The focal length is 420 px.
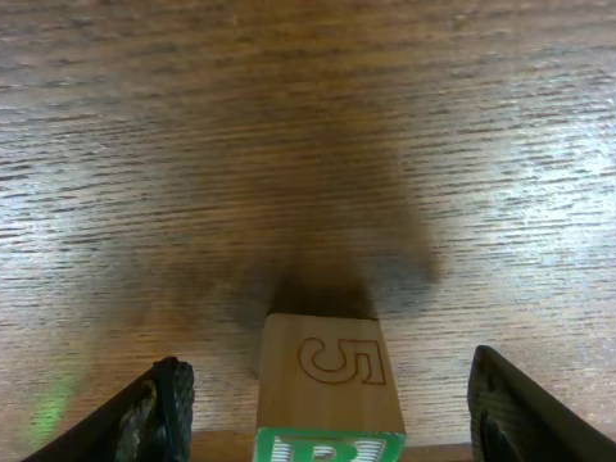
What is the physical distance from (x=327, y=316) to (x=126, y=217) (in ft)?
0.17

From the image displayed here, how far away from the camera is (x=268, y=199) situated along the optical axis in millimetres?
84

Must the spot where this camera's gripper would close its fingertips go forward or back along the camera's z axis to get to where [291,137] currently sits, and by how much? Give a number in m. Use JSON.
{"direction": "back", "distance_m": 0.018}

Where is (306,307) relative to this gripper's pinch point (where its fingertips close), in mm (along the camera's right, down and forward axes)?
(-2, -15, 6)

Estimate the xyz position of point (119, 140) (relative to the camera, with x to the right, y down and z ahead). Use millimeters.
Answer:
(-35, -17, 77)

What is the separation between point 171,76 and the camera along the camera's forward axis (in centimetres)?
7.1

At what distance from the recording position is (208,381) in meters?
0.12

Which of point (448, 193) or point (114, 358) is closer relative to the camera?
point (448, 193)

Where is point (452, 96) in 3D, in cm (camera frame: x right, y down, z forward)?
(2.6, -2.4, 7.3)

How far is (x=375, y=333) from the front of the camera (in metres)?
0.10

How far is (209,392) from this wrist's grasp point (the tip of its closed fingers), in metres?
0.04

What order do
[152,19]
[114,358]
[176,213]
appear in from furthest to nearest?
[114,358], [176,213], [152,19]

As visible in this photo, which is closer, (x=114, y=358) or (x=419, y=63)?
(x=419, y=63)

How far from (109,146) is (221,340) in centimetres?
5.5

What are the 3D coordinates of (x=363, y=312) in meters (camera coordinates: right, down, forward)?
(0.014, 0.020, 0.102)

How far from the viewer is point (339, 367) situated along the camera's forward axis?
0.295 ft

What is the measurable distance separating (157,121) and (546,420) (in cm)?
8.3

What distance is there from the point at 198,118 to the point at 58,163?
0.096ft

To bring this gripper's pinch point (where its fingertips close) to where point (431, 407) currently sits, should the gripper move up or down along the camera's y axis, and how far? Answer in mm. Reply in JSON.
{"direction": "down", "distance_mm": 20}

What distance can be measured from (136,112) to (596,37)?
7.9 cm

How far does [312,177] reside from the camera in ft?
0.27

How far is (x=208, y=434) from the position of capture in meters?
0.13

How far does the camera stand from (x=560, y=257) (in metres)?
0.09

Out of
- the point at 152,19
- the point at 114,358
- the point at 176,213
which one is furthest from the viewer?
the point at 114,358

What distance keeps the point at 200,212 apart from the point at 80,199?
2.4 centimetres

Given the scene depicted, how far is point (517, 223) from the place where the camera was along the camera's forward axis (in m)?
0.09

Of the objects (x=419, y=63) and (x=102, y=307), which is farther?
(x=102, y=307)
